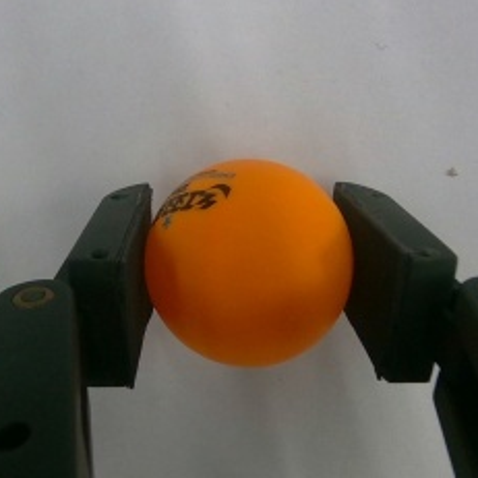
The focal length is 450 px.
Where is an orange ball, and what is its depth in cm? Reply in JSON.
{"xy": [249, 243], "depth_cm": 7.5}
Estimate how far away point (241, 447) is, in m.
0.109
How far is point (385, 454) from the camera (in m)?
0.108
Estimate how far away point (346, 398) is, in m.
0.108
